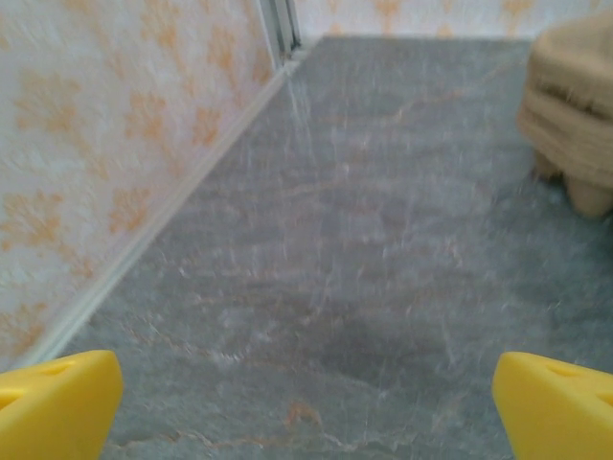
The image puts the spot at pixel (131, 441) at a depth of 21.0 cm.
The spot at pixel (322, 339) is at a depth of 22.6 cm.
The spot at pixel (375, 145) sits 33.2 cm from the camera.
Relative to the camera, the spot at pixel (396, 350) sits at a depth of 21.4 cm.
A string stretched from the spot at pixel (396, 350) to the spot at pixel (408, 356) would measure 0.7 cm.
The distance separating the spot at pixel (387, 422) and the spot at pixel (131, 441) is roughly 14.2 cm.
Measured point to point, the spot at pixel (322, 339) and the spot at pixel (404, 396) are 5.5 cm apart.
